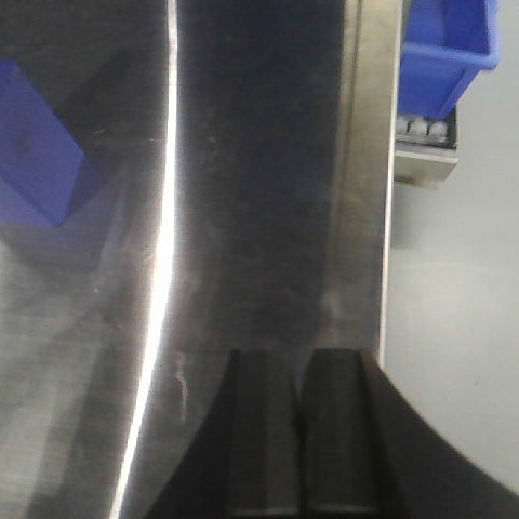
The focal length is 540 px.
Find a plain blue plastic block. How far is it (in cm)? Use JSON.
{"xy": [17, 159], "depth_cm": 23.6}
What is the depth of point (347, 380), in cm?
10.0
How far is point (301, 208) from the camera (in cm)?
27.1
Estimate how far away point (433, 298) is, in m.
1.07
